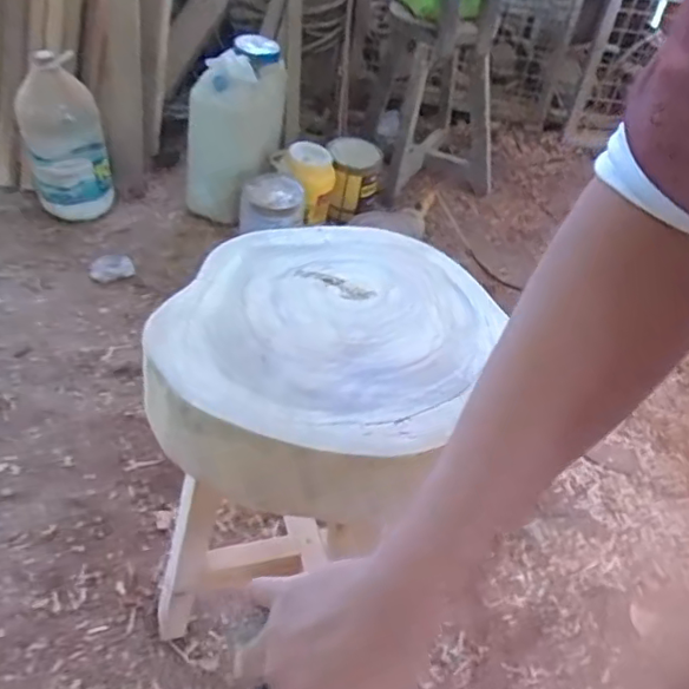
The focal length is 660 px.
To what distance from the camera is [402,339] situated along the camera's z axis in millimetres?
705

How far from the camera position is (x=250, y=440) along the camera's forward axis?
0.594 m

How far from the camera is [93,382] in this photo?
1.348 metres

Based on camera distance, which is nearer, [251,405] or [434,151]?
[251,405]

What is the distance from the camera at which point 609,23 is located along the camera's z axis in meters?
2.319

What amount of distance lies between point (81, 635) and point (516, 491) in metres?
0.919

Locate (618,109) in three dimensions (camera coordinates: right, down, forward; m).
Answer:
(1.065, -0.913, 2.551)

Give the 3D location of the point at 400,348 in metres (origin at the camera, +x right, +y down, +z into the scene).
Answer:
(0.059, 0.004, 0.695)

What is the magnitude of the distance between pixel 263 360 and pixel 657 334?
1.355 feet

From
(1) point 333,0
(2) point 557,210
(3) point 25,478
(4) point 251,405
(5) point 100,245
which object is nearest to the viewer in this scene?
(4) point 251,405

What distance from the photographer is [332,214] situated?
75.20 inches

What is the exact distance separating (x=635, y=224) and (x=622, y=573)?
39.34 inches

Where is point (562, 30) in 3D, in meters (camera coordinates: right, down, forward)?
(0.815, -1.177, 2.469)

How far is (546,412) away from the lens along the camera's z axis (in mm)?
318

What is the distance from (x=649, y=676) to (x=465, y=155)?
183.8 centimetres

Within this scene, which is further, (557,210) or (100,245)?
(557,210)

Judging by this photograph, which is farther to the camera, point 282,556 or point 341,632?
point 282,556

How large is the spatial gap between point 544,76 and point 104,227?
1.854 meters

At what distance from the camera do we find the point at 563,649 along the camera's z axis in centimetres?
103.9

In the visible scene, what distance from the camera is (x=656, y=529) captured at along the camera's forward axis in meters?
1.194

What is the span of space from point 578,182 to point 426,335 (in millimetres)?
2007

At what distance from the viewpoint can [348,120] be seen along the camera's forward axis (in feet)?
8.844

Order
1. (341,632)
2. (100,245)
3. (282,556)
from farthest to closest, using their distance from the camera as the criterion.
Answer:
(100,245) > (282,556) > (341,632)
